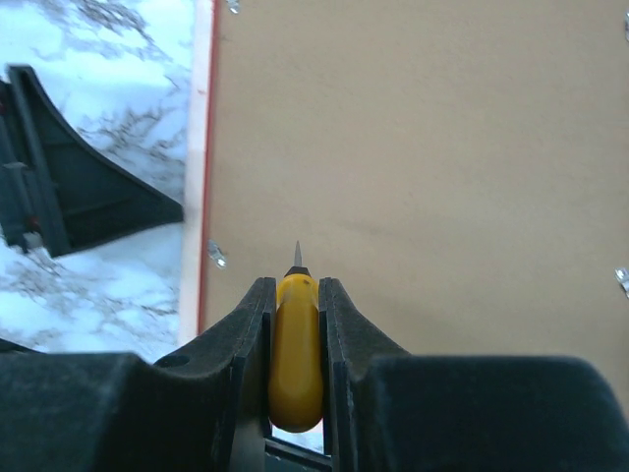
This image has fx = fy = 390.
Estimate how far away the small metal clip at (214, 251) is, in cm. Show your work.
True size ≈ 2.5 cm
Opposite edges: (208, 241), (224, 268)
Size in the image = √((224 − 208)² + (268 − 241)²) = 31 px
Distance = focal length × true size ÷ size in the image = 390 × 2.5 ÷ 31 = 31.5 cm
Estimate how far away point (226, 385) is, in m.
0.07
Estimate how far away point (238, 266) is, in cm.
30.2
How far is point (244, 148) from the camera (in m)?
0.30
